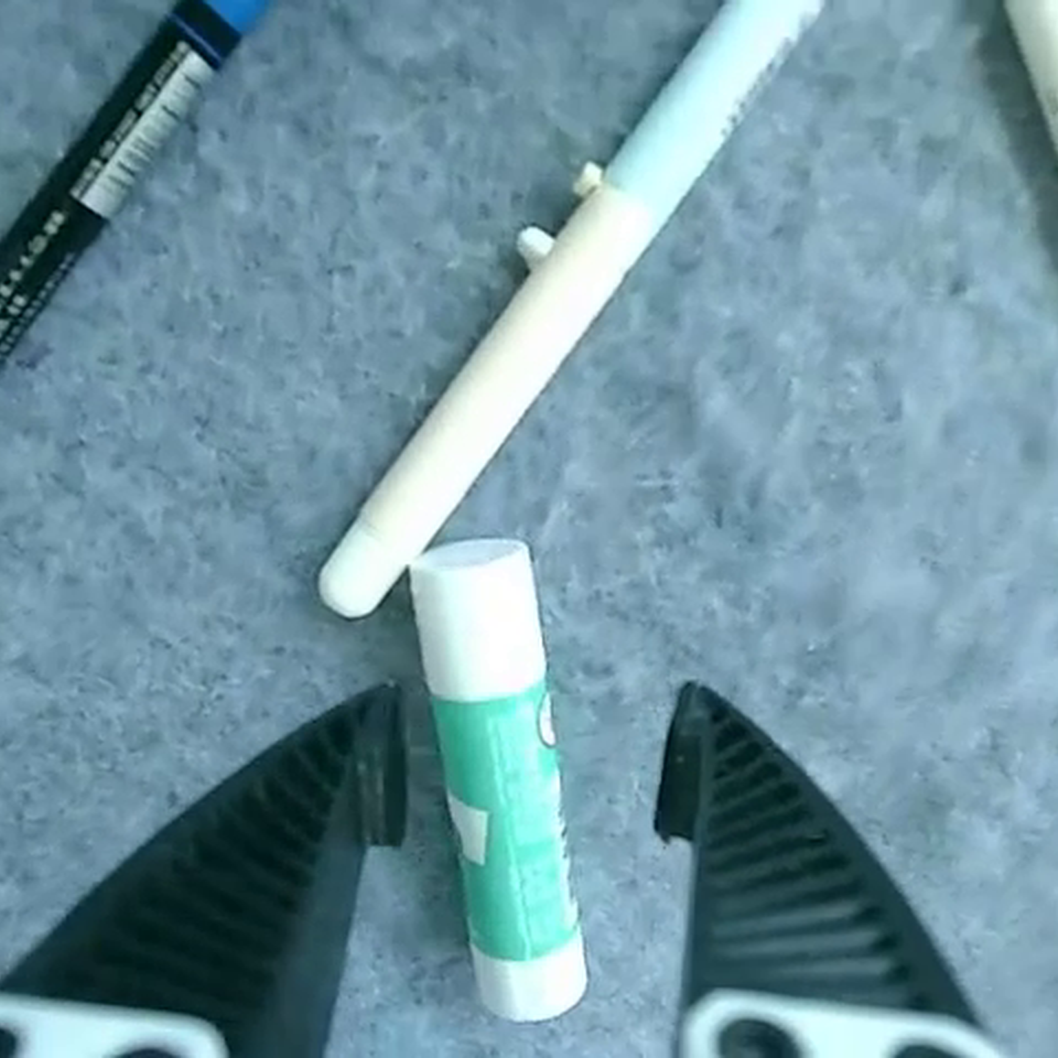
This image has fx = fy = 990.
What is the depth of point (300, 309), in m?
0.162
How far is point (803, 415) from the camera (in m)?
0.166
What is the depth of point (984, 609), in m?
0.173
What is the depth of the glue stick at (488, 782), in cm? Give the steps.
True size ≈ 1.9 cm
Opposite edges: (445, 789), (558, 772)
Size in pixels = √((558 - 445)² + (789 - 772)²) = 114 px
Depth = focal length · true size / size in pixels = 990 · 1.9 / 114 = 16.5 cm
